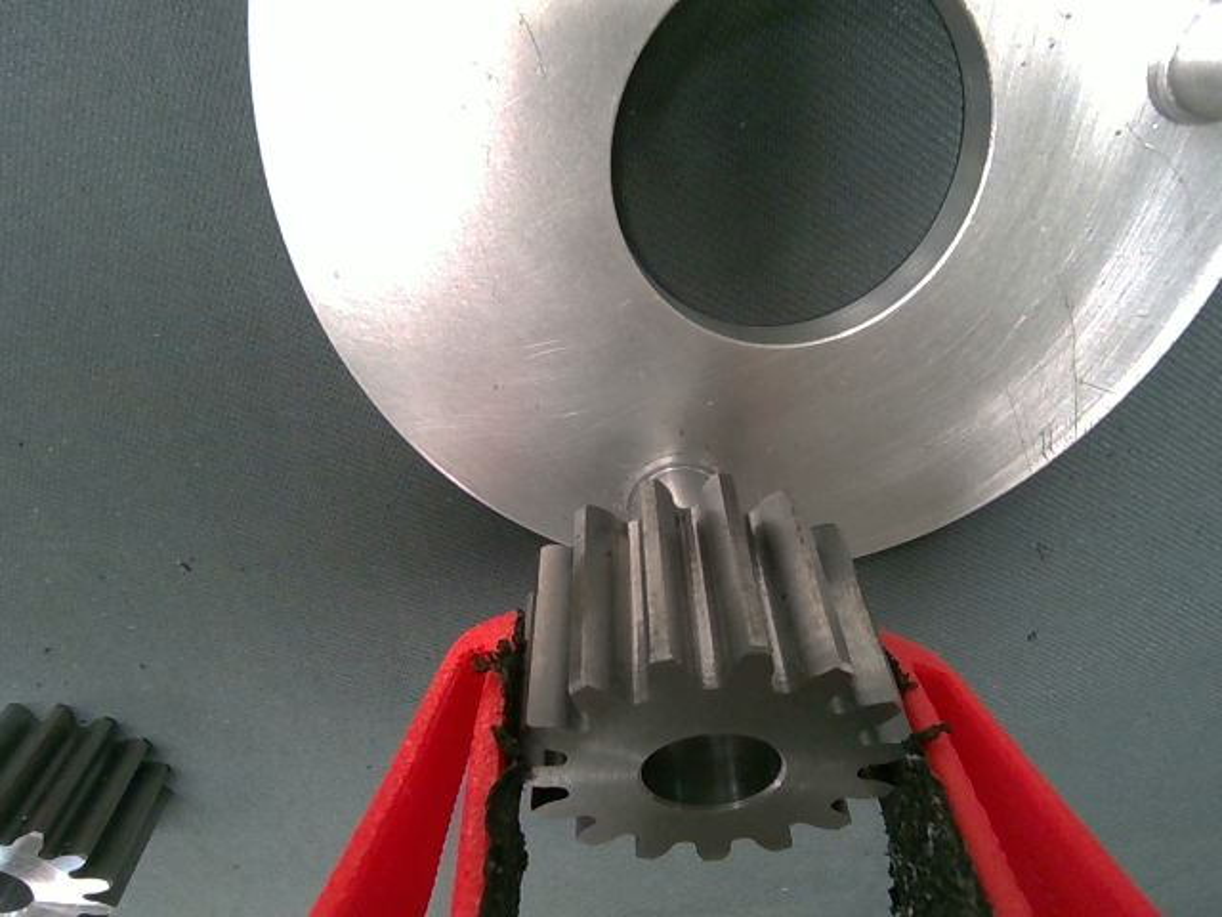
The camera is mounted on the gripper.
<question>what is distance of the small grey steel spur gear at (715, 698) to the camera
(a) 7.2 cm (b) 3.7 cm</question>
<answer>(a) 7.2 cm</answer>
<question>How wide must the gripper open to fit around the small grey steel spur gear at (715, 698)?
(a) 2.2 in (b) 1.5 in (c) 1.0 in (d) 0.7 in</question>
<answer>(b) 1.5 in</answer>
